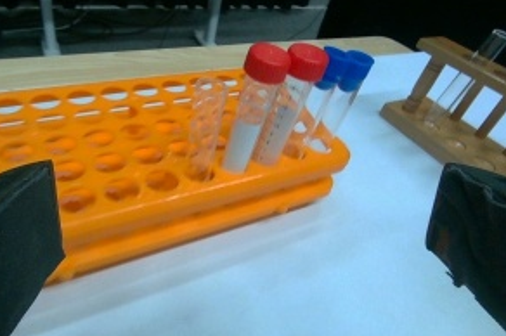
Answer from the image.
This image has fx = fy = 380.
If a printed copy of the photo were rotated by 180 degrees once, where would the orange rack @ (106, 127) be, left or right? Answer: Right.
Camera's view: is rightward or leftward the way to push the red cap @ (267, 59) so it ends up touching the blue cap @ (359, 59)? Answer: Rightward.
If this photo were printed on thin paper and viewed from the front, which side would the blue cap @ (359, 59) be on, left or right? Answer: Right.
